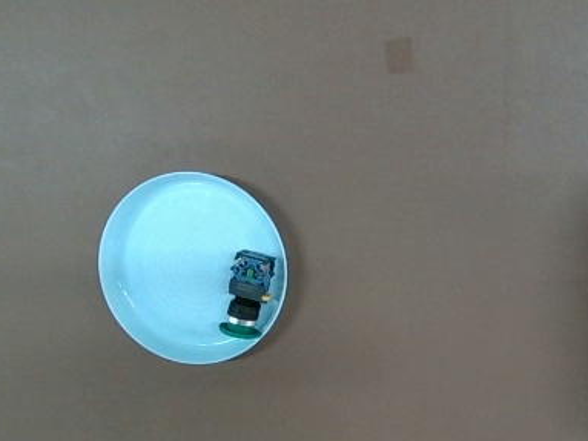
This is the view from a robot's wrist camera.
I'd like the distance from the camera to the spot at pixel (165,249).
A: 97.7 centimeters B: 59.4 centimeters
Answer: B
checking depth order, the spot at pixel (79,409) or the spot at pixel (499,263) nearer the camera?
A: the spot at pixel (79,409) B: the spot at pixel (499,263)
Answer: B
What is the true 3D distance from the blue plate at (152,278) to the spot at pixel (79,409)?
A: 24.3 centimeters B: 16.7 centimeters
Answer: B
In this picture, how far from the camera is the spot at pixel (320,358)?
A: 109.8 centimeters B: 210.3 centimeters C: 57.4 centimeters
Answer: C
